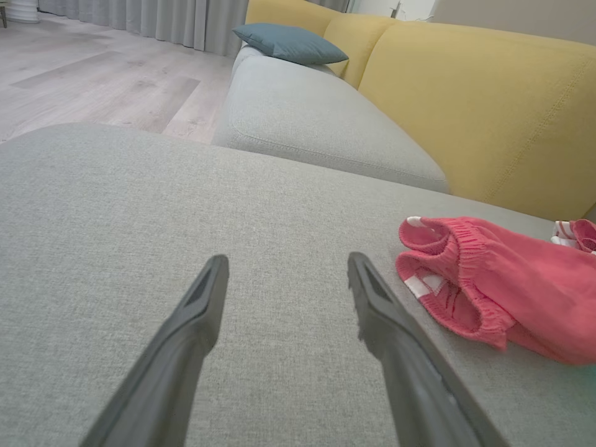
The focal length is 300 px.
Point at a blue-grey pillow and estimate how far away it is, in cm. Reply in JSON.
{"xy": [284, 42], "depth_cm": 148.9}
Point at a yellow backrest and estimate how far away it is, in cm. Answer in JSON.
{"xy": [527, 109], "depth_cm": 60.1}
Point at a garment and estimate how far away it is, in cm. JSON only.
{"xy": [508, 286], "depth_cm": 21.5}
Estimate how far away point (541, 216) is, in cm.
69.0
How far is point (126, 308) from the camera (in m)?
0.19
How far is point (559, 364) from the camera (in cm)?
24.2
